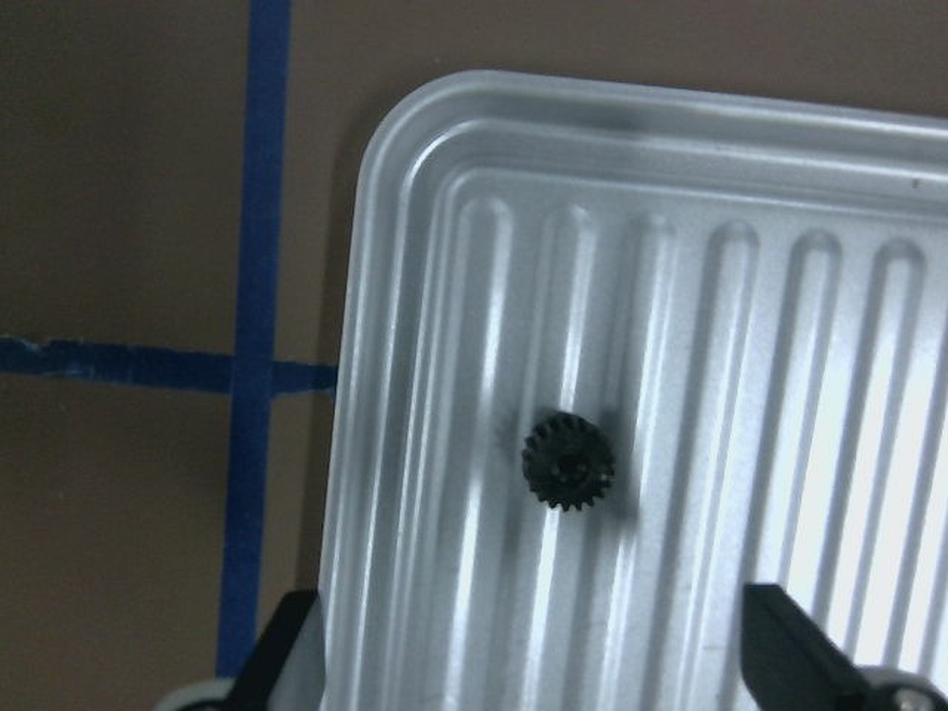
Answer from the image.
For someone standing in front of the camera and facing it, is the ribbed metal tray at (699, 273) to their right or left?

Left

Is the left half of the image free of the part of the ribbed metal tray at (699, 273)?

Yes

